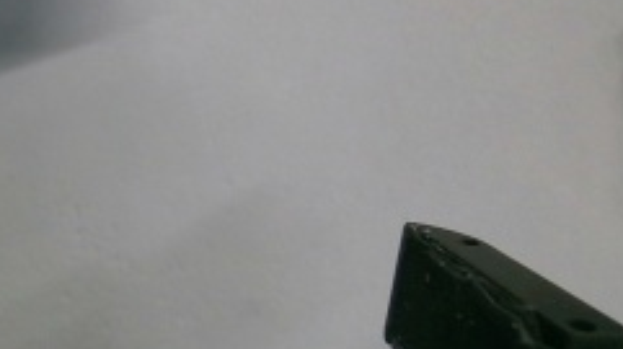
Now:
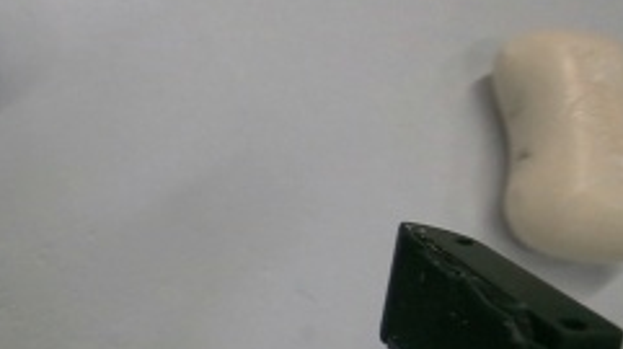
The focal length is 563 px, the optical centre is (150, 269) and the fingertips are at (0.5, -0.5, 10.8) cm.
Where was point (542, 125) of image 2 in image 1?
out of view
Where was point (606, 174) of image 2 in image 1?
out of view
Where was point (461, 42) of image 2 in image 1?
[614, 23]
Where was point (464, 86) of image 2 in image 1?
[621, 69]
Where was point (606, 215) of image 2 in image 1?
out of view
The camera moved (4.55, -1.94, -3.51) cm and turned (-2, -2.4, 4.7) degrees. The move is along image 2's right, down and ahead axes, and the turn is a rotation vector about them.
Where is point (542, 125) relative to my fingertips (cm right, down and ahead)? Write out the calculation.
In image 1: out of view, so can't triangulate
Depth by eye ≈ 20.2 cm
Right of the camera = (x - centre x) × depth / focal length = (542 - 150) × 20.2 / 563 = 14.1 cm
Down from the camera = (y - centre y) × depth / focal length = (125 - 269) × 20.2 / 563 = -5.2 cm
Offset = (right, down, depth) - fingertips = (14.1, -5.2, 20.2) - (0.5, -0.5, 10.8) = (13.6, -4.7, 9.4) cm
If I closed now, would that point be between the fingertips? no
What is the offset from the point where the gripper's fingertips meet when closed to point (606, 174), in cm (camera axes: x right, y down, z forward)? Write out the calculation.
In image 1: out of view, so can't triangulate
Depth by eye ≈ 18.8 cm
Right of the camera ≈ 15.4 cm
Down from the camera ≈ -3.2 cm
Offset = (right, down, depth) - fingertips = (15.4, -3.2, 18.8) - (0.5, -0.5, 10.8) = (14.9, -2.7, 8.0) cm
If I closed now, would that point be between the fingertips? no
